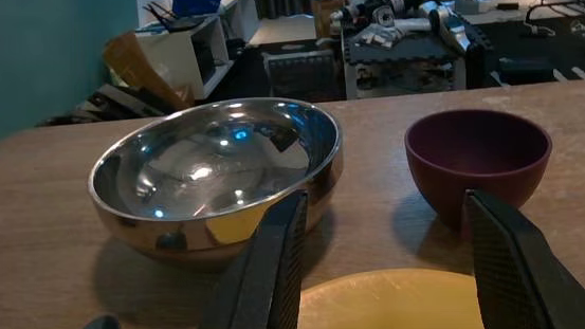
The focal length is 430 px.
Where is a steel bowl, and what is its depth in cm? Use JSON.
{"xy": [184, 187], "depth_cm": 31.2}
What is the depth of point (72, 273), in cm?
29.0
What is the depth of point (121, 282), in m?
0.276
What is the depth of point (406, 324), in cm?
21.5
